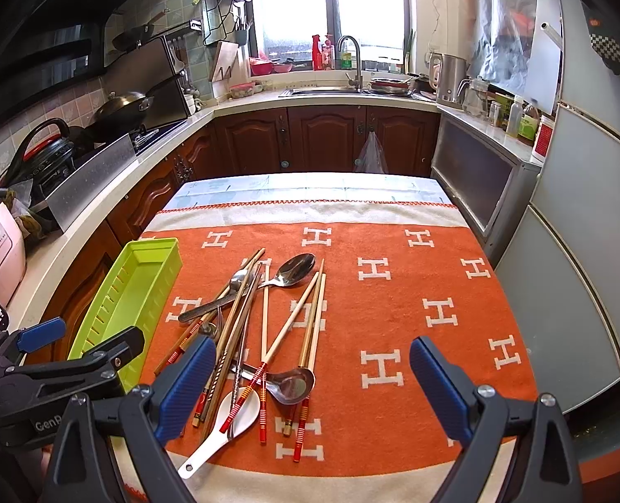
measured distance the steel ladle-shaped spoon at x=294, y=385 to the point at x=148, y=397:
7.3 inches
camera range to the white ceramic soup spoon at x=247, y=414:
8.2 inches
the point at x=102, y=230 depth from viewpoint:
17.0 inches
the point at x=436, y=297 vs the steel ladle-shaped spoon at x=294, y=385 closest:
the steel ladle-shaped spoon at x=294, y=385
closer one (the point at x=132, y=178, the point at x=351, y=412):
the point at x=351, y=412
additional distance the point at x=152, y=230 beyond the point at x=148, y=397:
15.6 inches
